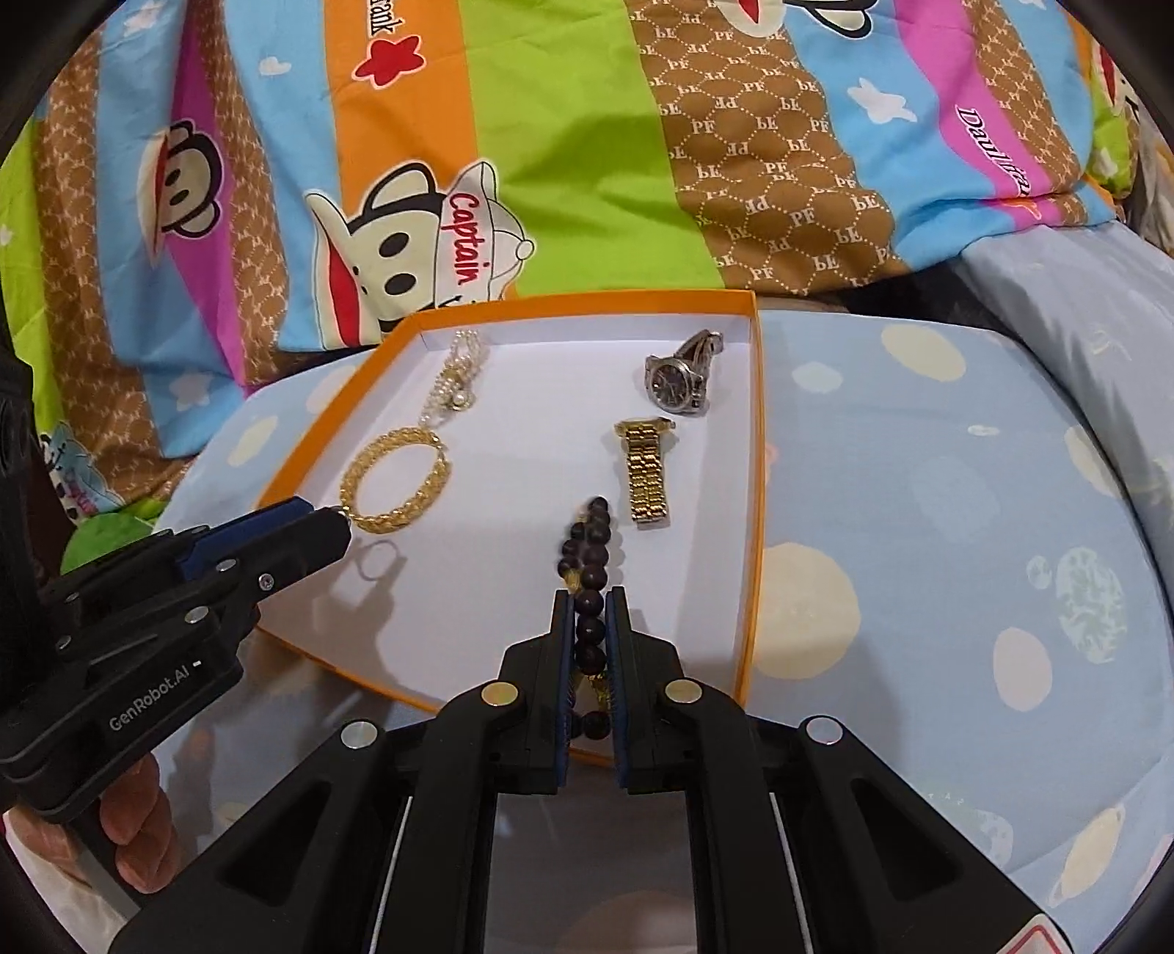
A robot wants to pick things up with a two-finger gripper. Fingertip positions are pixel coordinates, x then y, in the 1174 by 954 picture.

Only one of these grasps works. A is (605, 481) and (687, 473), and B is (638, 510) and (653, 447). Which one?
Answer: A

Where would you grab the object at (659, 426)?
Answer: [[599, 481], [690, 469]]

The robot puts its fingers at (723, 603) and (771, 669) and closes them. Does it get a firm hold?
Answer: No

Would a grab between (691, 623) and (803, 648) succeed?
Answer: Yes

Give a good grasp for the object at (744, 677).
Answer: [[704, 630], [789, 640]]

